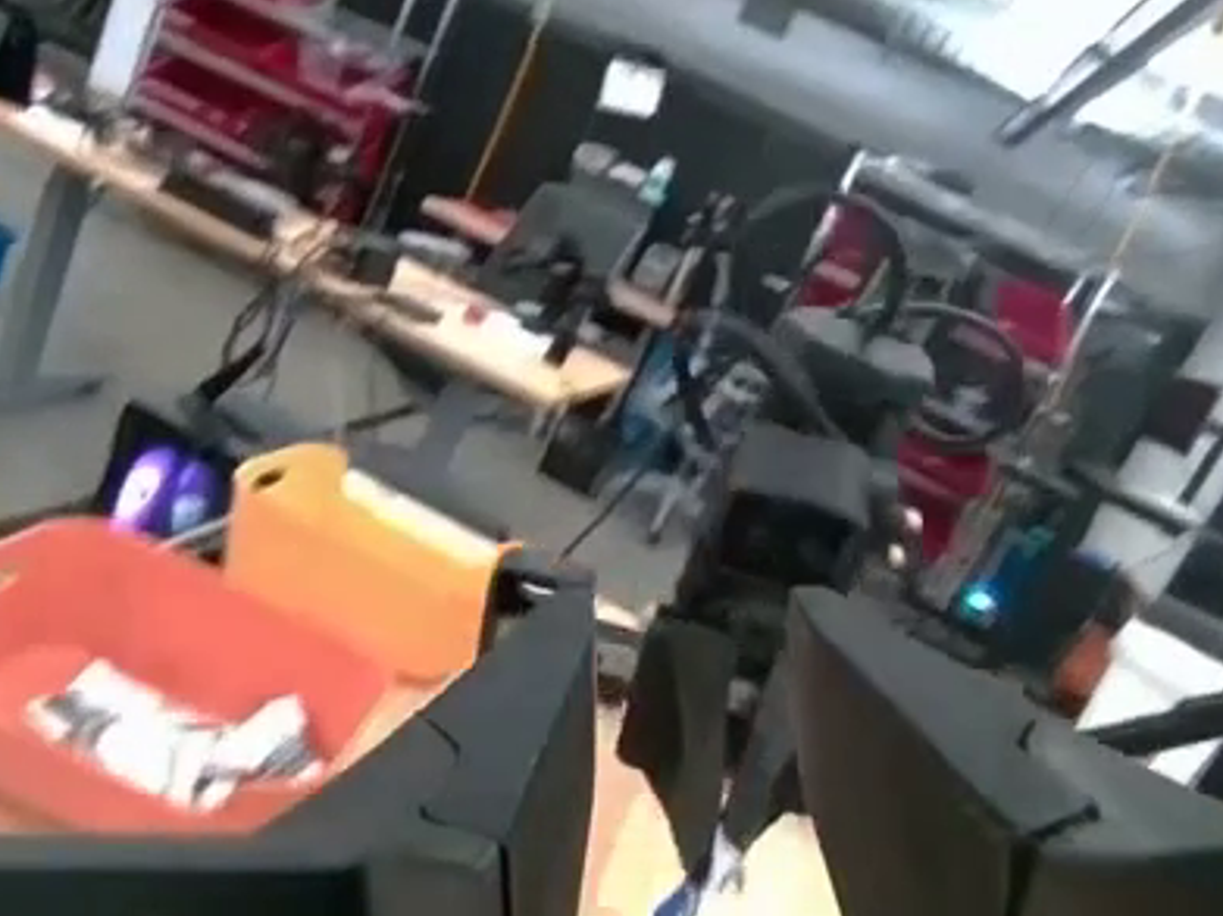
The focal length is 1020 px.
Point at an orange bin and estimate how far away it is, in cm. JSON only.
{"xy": [336, 539], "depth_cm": 67.3}
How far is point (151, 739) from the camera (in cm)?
49.7
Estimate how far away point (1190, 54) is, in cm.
387.8
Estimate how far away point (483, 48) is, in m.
4.871
